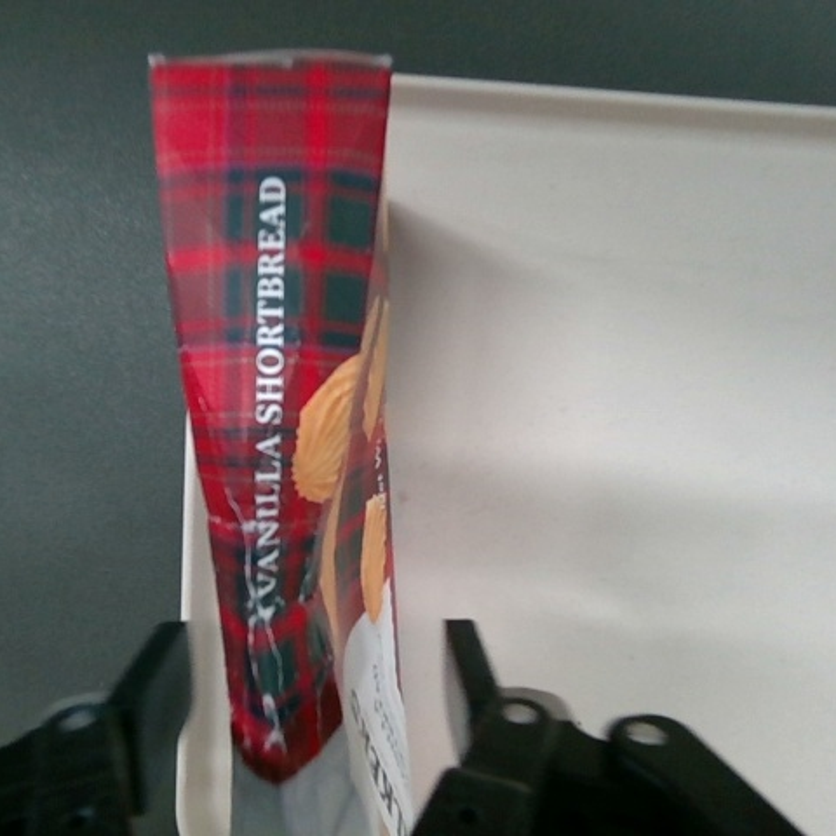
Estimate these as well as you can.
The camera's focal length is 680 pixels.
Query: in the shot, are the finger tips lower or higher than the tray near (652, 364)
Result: lower
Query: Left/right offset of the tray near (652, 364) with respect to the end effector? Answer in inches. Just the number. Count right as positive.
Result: 4.3
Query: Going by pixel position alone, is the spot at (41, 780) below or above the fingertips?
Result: below
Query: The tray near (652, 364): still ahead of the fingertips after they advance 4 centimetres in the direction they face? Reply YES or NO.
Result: YES
